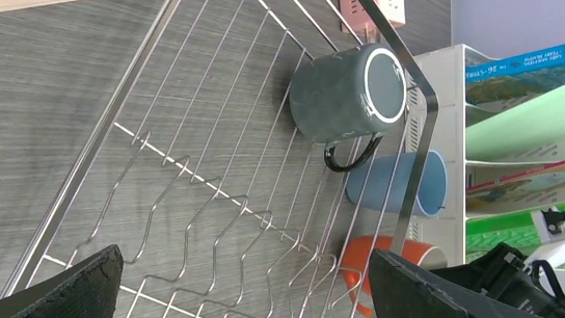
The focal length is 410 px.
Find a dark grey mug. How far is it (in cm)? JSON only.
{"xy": [346, 93], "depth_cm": 36.8}
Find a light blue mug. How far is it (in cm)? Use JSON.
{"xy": [431, 195], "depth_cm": 50.0}
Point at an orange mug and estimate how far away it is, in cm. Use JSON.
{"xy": [422, 254], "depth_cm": 45.3}
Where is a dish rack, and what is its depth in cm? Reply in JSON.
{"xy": [196, 175], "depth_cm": 38.2}
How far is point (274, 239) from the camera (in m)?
0.45
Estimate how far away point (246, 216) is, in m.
0.42
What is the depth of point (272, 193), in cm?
44.4
